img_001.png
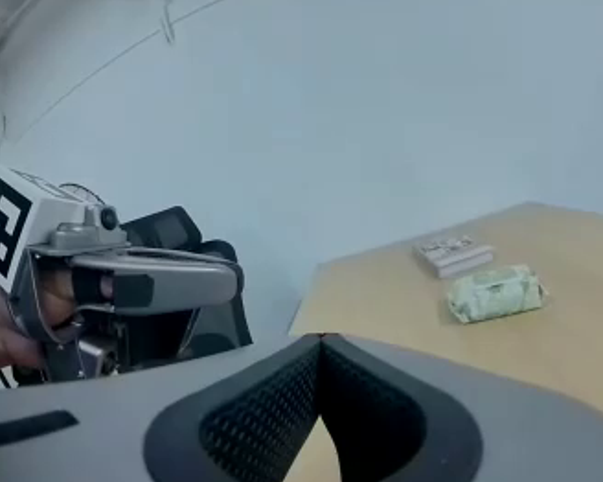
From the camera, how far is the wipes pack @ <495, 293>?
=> The depth is 44.9 cm.
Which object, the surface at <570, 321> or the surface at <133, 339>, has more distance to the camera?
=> The surface at <570, 321>.
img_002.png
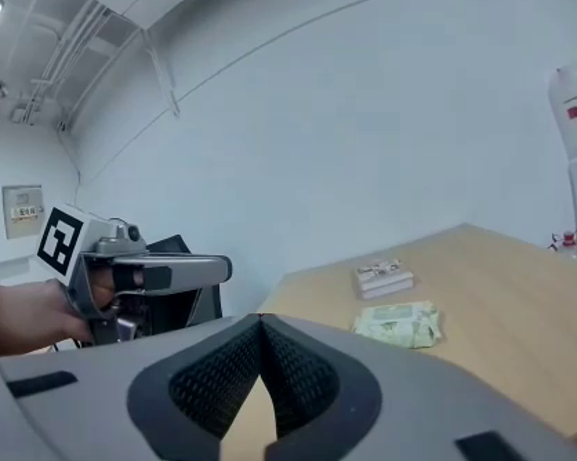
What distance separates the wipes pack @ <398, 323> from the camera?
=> The depth is 39.4 cm.
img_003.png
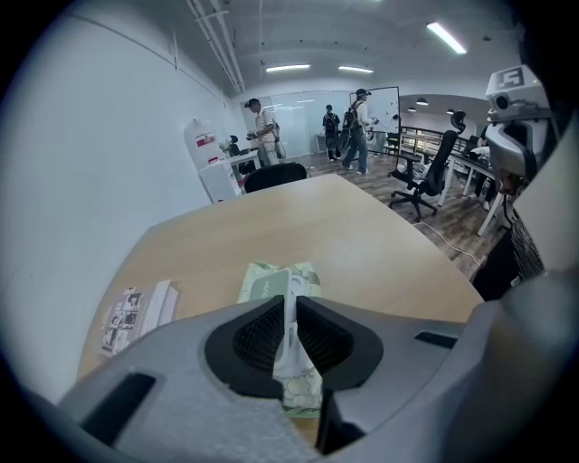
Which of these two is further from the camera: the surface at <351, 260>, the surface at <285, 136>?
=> The farther one is the surface at <285, 136>.
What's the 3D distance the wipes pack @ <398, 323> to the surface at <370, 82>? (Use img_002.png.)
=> I get 114.6 cm.
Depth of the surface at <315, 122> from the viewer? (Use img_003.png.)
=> Roughly 400.2 cm.
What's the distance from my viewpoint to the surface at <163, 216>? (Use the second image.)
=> I'd say 144.4 cm.
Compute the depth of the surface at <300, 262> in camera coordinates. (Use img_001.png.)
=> Its depth is about 129.2 cm.
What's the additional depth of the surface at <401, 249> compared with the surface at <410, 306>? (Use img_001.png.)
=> Something like 44.2 cm.
